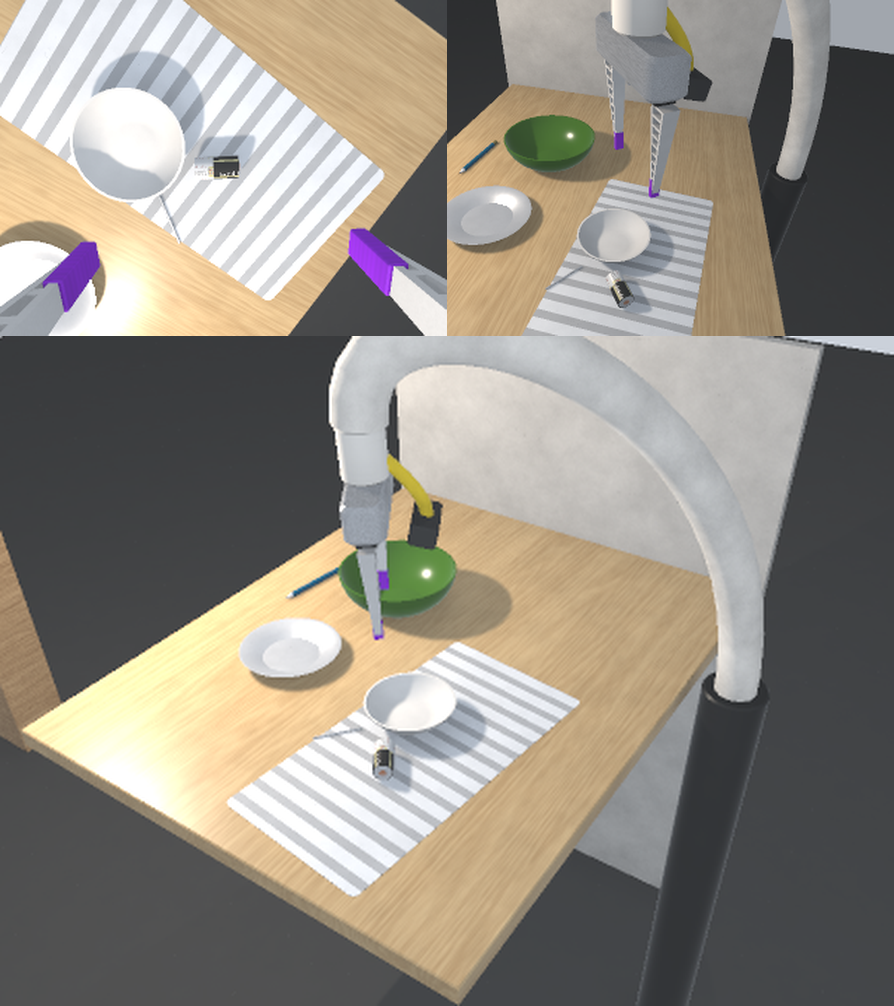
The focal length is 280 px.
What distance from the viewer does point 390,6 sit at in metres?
0.31

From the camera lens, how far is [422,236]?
120.9cm

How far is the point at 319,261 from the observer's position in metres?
0.36

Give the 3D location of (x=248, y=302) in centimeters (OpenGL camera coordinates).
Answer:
(3.4, -18.3, -37.0)

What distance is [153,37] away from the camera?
0.31 m

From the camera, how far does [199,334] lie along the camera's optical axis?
0.38 metres

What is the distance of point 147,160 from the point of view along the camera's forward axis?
12.89 inches

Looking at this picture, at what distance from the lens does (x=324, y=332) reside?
50.56 inches

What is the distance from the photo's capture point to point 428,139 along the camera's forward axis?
33.6cm

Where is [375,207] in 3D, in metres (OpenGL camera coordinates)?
(0.190, -0.050, -0.350)

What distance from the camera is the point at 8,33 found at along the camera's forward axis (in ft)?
1.00

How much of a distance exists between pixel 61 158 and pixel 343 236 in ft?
1.19

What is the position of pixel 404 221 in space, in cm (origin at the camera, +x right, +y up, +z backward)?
(77.7, -22.9, -119.3)
